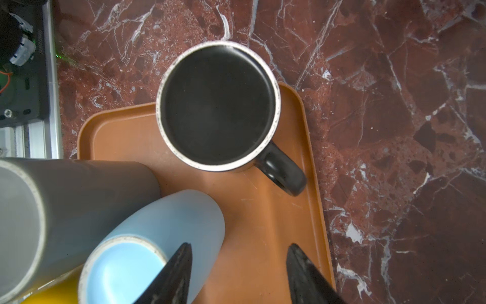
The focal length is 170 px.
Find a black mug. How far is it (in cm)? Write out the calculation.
Pixel: (220, 102)
Edges: (166, 144), (280, 109)
Size in the image = sqrt((280 - 166)^2 + (144 - 109)^2) = 119 px
Real size: about 7.3 cm
Distance = focal length * real size / size in the image = 170 * 7.3 / 119 = 10.4 cm
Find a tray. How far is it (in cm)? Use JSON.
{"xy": [270, 220], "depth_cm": 19.3}
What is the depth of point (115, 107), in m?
0.221
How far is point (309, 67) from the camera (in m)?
0.207
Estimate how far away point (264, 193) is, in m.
0.196
